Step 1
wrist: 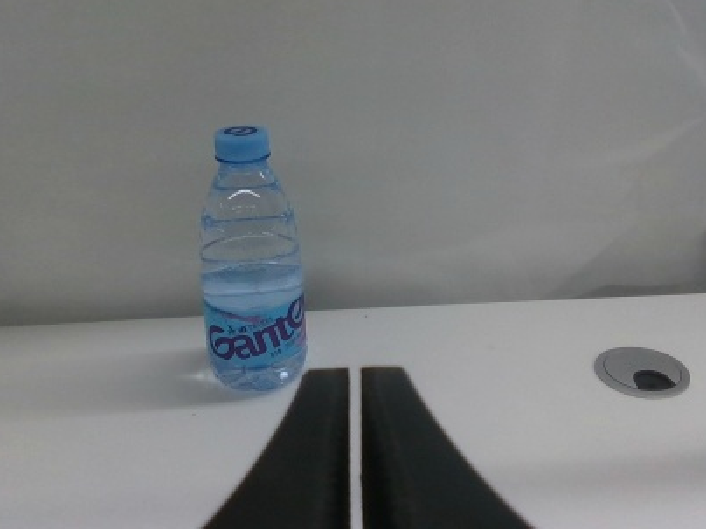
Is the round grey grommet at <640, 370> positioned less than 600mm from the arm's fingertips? yes
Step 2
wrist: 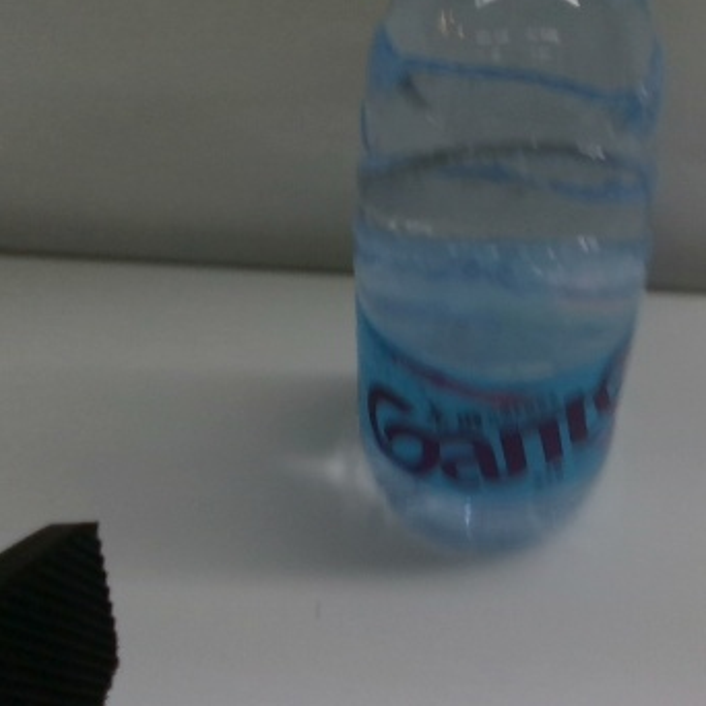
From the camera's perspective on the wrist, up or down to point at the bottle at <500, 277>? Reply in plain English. That's a move up.
